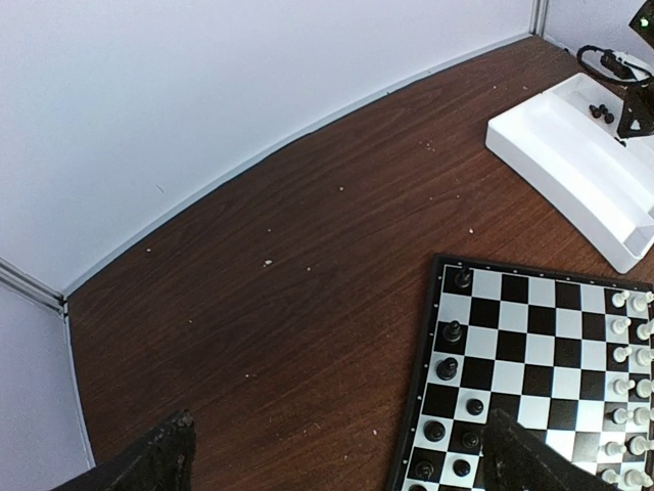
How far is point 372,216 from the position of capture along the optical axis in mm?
428

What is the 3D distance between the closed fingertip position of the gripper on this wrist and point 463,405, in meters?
0.245

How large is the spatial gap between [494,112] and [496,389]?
1.371ft

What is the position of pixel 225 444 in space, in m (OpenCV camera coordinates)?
(-0.121, 0.207, 0.327)

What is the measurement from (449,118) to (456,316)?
12.70 inches

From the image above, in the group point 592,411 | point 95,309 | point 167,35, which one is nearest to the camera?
point 592,411

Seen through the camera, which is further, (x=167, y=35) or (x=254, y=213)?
(x=254, y=213)

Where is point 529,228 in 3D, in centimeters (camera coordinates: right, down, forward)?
(23.8, -3.3, 37.6)

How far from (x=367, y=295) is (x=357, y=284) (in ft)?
0.057

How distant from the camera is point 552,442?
0.249 meters

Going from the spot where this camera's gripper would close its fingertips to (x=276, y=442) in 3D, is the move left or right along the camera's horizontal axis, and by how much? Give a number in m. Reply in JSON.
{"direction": "left", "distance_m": 0.063}

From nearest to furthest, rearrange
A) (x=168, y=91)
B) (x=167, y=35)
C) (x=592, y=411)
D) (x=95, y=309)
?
1. (x=592, y=411)
2. (x=167, y=35)
3. (x=168, y=91)
4. (x=95, y=309)

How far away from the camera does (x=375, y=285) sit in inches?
15.10

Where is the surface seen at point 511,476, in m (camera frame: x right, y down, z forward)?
(0.047, 0.059, 0.072)

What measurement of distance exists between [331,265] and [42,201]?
44.1 centimetres

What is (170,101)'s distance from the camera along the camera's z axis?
0.402 metres

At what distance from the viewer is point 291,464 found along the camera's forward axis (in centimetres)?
30.6

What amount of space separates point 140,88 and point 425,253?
1.375ft

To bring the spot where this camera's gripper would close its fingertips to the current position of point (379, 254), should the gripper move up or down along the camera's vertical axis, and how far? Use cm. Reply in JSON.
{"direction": "up", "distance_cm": 5.5}

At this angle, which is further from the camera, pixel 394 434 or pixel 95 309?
pixel 95 309

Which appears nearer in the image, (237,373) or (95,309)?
(237,373)

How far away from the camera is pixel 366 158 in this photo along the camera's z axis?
1.572 feet

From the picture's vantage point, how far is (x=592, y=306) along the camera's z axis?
0.299 m

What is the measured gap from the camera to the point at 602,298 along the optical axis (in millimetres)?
300

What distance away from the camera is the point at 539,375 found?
282 millimetres

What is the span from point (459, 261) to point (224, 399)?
303 mm

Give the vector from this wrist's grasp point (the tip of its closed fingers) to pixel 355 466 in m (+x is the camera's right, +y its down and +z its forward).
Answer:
(0.018, 0.154, 0.201)
